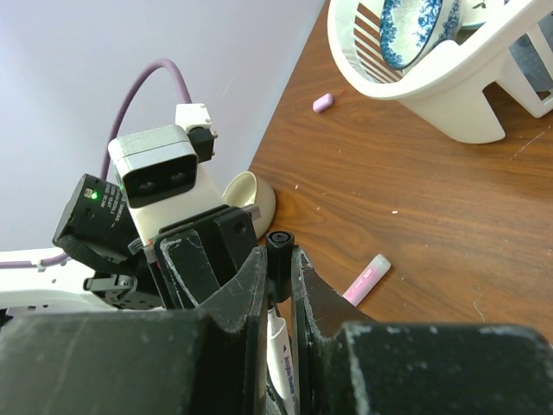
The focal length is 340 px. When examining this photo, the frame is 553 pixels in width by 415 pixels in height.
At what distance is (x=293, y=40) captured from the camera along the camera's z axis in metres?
0.824

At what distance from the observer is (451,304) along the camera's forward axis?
1.127ft

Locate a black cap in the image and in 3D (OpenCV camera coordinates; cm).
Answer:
(279,240), at (-0.2, 1.1, 13.6)

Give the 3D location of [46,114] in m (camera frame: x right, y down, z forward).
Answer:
(-0.441, -0.183, 0.624)

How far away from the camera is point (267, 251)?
0.135 m

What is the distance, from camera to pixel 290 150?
69.4 centimetres

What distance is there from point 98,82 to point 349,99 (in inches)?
18.93

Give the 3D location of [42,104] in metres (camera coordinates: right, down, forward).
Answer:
(-0.443, -0.200, 0.618)

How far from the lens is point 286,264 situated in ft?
0.454

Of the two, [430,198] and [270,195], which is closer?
[430,198]

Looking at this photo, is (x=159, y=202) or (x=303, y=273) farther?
(x=159, y=202)

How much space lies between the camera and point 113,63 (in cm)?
65.7

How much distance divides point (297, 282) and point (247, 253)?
0.113 meters

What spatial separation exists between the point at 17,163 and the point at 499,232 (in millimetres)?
770

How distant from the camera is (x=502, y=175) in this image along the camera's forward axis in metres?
0.348

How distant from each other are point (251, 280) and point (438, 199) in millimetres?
352

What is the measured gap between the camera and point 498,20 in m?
0.225

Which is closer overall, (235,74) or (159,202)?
(159,202)
